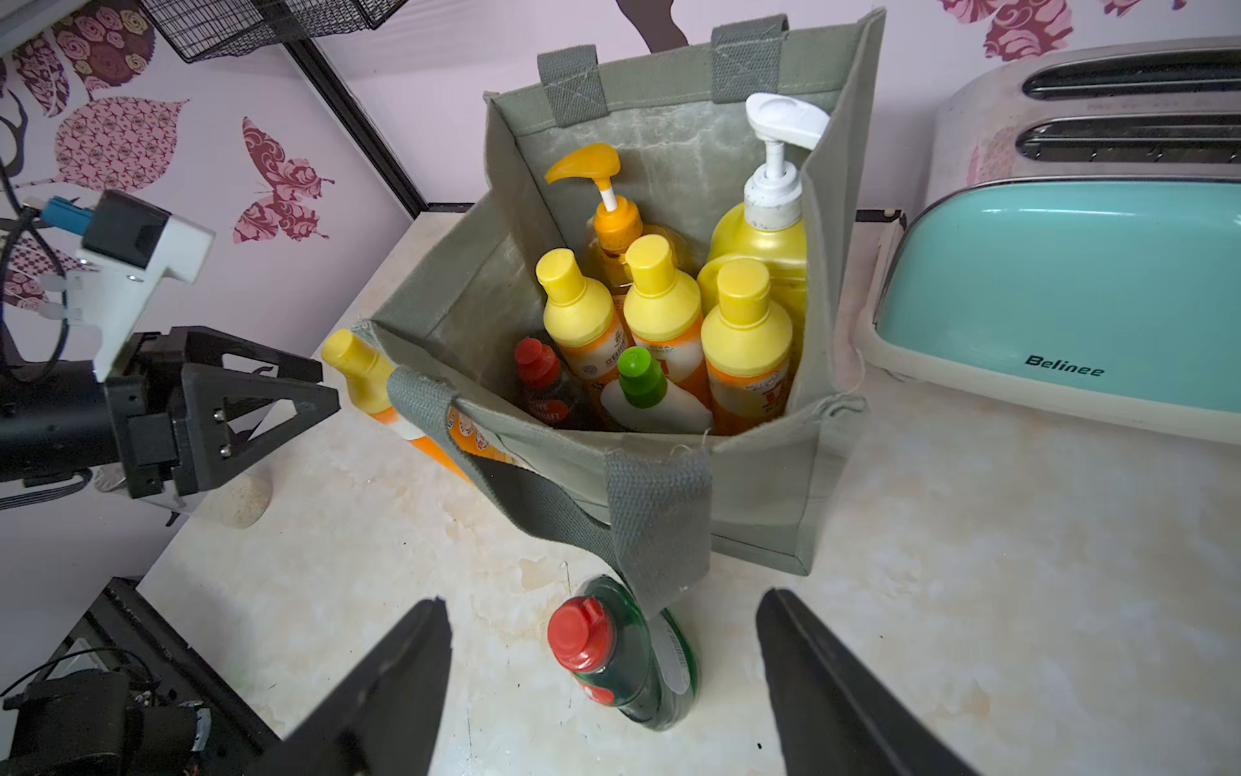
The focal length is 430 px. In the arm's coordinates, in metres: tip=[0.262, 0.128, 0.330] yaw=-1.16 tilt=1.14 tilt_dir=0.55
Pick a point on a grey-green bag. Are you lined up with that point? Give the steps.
Grey-green bag: at (652, 499)
Going straight down, the gripper lands at: (726, 704)
Error right in the image: about 0.004 m
Error up in the image: about 0.040 m
Image right, in the arm's axes = (cos(yaw), sin(yaw)) = (cos(-1.16), sin(-1.16)) = (0.399, -0.917)
Image up, in the arm's axes = (-sin(yaw), cos(yaw)) = (0.917, 0.399)
Move = error right * image right + error up * image up = 0.004 * (0.399, -0.917) + 0.040 * (0.917, 0.399) = (0.038, 0.012) m
Target = tip + move = (0.262, 0.128) + (0.038, 0.012) = (0.300, 0.140) m
Length of the move = sqrt(0.038^2 + 0.012^2) = 0.040 m
Lined up (within 0.02 m)? 0.040 >= 0.02, so no
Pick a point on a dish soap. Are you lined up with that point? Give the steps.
Dish soap: at (760, 230)
Going straight down, the gripper lands at: (726, 704)
Error right in the image: about 0.074 m
Error up in the image: about 0.215 m
Image right, in the arm's axes = (cos(yaw), sin(yaw)) = (cos(-1.16), sin(-1.16)) = (0.399, -0.917)
Image up, in the arm's axes = (-sin(yaw), cos(yaw)) = (0.917, 0.399)
Move = error right * image right + error up * image up = 0.074 * (0.399, -0.917) + 0.215 * (0.917, 0.399) = (0.227, 0.018) m
Target = tip + move = (0.262, 0.128) + (0.227, 0.018) = (0.489, 0.146) m
Length of the move = sqrt(0.227^2 + 0.018^2) = 0.228 m
Lined up (within 0.02 m)? 0.228 >= 0.02, so no
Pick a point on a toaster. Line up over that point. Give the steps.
Toaster: at (1057, 284)
Going straight down, the gripper lands at: (726, 704)
Error right in the image: about 0.264 m
Error up in the image: about 0.207 m
Image right, in the arm's axes = (cos(yaw), sin(yaw)) = (cos(-1.16), sin(-1.16)) = (0.399, -0.917)
Image up, in the arm's axes = (-sin(yaw), cos(yaw)) = (0.917, 0.399)
Move = error right * image right + error up * image up = 0.264 * (0.399, -0.917) + 0.207 * (0.917, 0.399) = (0.295, -0.159) m
Target = tip + move = (0.262, 0.128) + (0.295, -0.159) = (0.557, -0.031) m
Length of the move = sqrt(0.295^2 + (-0.159)^2) = 0.335 m
Already lined up (within 0.02 m)? 0.335 >= 0.02, so no
